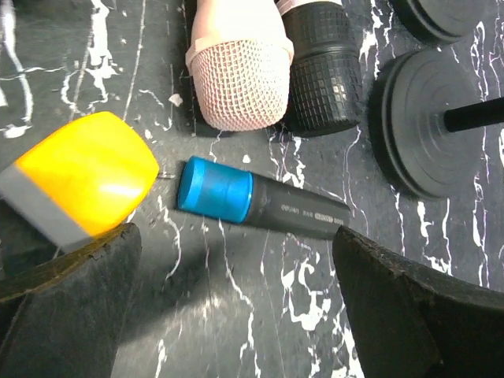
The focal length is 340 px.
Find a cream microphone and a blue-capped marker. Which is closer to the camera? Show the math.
Cream microphone: pixel (239, 57), depth ≈ 14.1 cm
Blue-capped marker: pixel (225, 193), depth ≈ 16.4 cm
Compare the depths: 14.1 < 16.4
Closer to the camera: cream microphone
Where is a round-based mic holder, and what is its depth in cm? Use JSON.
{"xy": [429, 116], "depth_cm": 23.1}
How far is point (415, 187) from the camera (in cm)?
23.4
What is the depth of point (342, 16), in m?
0.17
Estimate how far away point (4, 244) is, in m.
0.14
